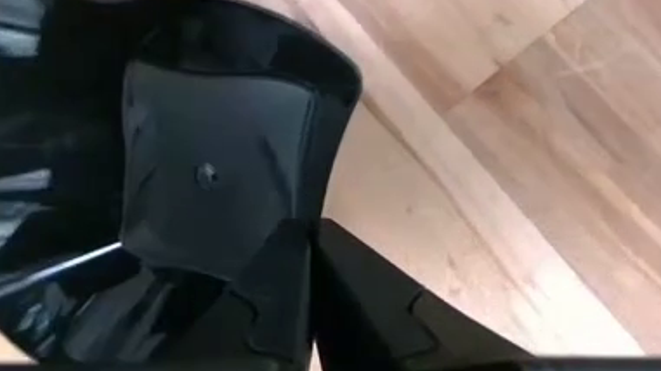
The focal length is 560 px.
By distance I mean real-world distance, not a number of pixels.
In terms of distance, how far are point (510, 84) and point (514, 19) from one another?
15 mm

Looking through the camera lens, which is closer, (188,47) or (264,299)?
(264,299)

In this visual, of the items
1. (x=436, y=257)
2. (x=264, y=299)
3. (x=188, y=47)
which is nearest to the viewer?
(x=264, y=299)

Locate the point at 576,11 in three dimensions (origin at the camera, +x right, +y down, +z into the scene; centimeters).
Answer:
(5.5, -4.0, 13.2)

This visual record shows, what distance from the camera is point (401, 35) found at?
0.455 ft

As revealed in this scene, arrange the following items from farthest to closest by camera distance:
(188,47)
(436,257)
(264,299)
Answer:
1. (436,257)
2. (188,47)
3. (264,299)

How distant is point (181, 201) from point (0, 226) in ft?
0.171

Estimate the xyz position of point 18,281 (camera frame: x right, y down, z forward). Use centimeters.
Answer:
(-8.2, 2.6, 14.0)

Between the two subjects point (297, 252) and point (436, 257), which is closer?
point (297, 252)

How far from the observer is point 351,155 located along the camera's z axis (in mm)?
147

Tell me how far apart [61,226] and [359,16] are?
9.4 centimetres

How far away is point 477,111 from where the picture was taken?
0.140m

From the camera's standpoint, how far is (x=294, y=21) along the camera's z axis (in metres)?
0.139

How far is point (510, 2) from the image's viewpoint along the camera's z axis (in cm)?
13.4

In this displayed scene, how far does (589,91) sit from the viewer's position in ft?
0.444

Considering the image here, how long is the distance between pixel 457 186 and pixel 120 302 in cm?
8.9

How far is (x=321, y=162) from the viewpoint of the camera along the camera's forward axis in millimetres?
130

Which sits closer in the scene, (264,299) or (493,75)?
(264,299)

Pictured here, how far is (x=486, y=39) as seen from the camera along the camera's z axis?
136mm

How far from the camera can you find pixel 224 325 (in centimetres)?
6.5

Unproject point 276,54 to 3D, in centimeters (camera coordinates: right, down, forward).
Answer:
(-1.2, -3.0, 12.6)

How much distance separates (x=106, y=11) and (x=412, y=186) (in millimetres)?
89

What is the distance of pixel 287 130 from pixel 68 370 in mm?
97
